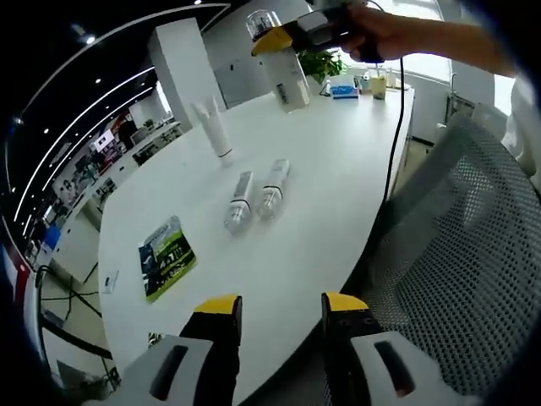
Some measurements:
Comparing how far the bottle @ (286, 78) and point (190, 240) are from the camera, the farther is point (190, 240).
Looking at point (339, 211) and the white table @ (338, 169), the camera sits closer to point (339, 211).
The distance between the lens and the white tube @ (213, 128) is 13.7 inches.
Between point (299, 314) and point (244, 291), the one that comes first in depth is point (299, 314).
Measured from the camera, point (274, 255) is 8.4 inches away.
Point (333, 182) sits 11.1 inches from the camera.
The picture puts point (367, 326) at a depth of 2.6 inches.
